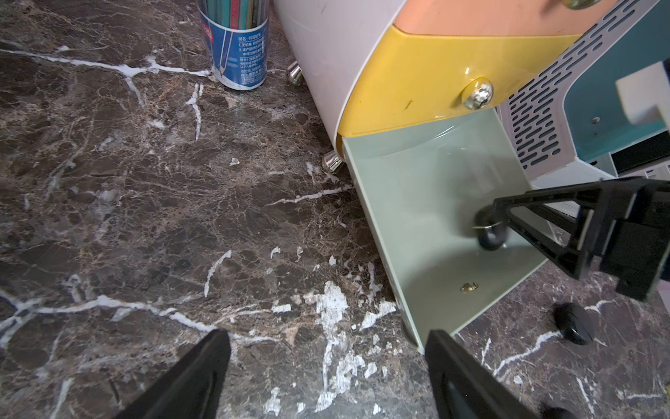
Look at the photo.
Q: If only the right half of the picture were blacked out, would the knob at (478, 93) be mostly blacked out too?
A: yes
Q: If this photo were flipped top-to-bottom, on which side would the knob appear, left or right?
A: right
